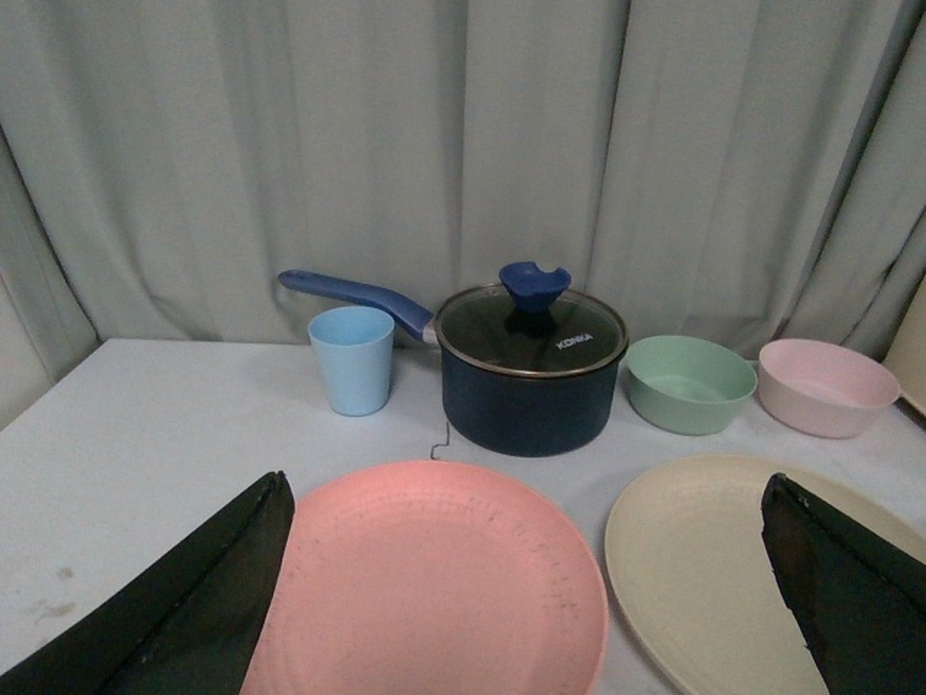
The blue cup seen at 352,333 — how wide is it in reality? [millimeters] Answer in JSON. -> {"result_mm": 64}
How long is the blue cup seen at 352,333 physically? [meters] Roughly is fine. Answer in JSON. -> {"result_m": 0.10}
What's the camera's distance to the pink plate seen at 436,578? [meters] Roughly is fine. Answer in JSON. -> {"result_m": 0.39}
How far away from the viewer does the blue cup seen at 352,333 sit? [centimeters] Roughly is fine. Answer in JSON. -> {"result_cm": 55}
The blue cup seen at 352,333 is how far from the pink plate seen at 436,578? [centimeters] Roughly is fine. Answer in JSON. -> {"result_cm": 25}
